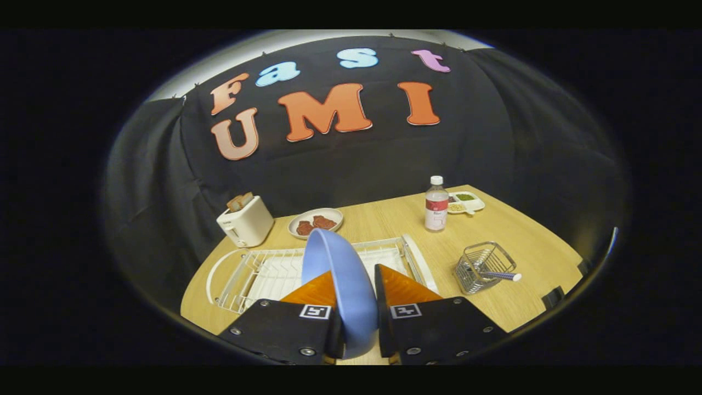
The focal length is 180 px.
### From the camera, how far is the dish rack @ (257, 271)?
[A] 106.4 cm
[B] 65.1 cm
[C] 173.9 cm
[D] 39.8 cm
[D]

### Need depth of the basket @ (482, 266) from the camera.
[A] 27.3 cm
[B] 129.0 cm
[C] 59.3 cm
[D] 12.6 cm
[A]

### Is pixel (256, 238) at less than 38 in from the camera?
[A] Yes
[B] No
[A]

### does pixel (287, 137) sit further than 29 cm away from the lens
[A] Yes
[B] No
[A]

